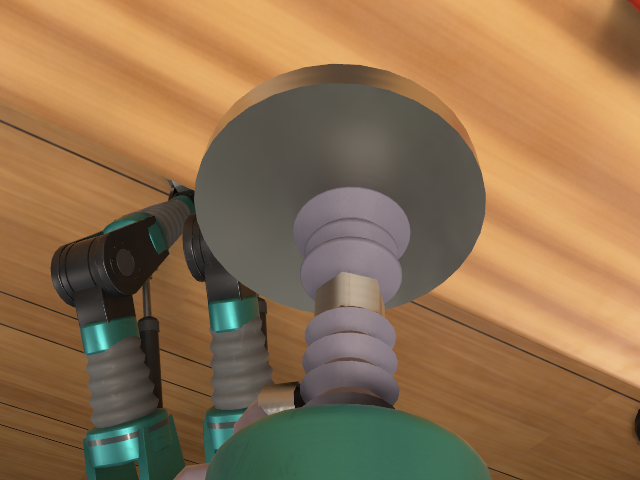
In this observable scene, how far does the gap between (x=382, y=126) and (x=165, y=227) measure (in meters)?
0.956

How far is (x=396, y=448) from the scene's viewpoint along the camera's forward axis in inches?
2.62

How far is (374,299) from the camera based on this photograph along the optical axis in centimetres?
10.4

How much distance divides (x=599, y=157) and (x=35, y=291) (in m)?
1.484

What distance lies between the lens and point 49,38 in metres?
0.317

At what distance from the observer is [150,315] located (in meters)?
0.964

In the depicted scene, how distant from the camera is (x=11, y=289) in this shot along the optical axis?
59.56 inches

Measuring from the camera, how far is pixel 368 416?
69 millimetres

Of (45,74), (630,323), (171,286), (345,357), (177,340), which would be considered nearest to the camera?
(345,357)

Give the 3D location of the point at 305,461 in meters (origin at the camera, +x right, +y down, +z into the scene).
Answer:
(-0.002, 0.025, 0.065)

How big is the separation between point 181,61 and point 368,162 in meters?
0.240

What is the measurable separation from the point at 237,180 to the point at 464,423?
1841 mm

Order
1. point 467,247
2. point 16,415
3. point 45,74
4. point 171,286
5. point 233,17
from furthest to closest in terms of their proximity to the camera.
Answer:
point 16,415, point 171,286, point 45,74, point 233,17, point 467,247

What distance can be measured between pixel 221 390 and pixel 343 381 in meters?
0.724

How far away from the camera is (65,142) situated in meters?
1.223

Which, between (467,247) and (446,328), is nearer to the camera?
(467,247)

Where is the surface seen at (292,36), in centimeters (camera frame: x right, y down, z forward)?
(-1.5, -10.8, 31.0)

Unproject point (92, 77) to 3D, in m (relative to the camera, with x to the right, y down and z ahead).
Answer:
(-0.128, -0.091, 0.330)

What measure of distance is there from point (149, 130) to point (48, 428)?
6.205 feet

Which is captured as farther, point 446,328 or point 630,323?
point 446,328

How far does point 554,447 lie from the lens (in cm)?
186.6

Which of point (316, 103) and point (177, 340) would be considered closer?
point (316, 103)

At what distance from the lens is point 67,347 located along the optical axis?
1654 mm
